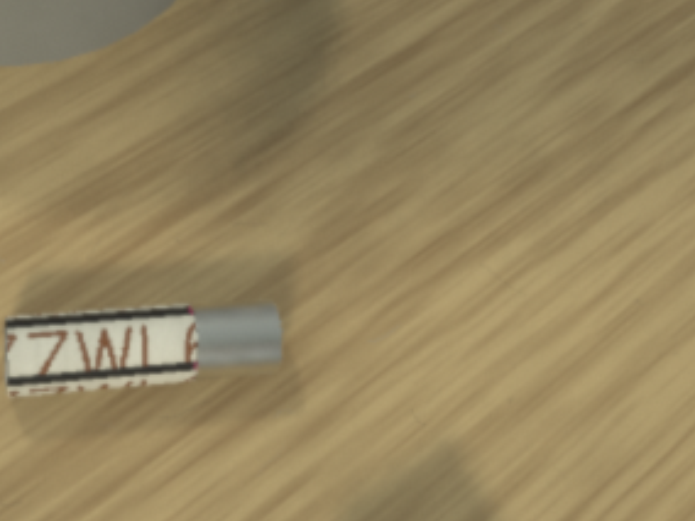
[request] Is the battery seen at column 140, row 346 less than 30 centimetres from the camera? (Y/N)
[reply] Y
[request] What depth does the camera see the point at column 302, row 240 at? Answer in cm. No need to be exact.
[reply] about 24 centimetres
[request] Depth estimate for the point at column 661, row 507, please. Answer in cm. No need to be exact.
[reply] about 24 centimetres
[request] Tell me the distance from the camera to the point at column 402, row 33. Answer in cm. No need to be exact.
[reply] about 26 centimetres
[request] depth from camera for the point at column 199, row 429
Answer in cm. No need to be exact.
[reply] about 22 centimetres
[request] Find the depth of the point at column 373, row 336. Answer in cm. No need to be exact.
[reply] about 24 centimetres
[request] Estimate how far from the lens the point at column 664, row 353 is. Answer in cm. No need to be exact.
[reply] about 25 centimetres
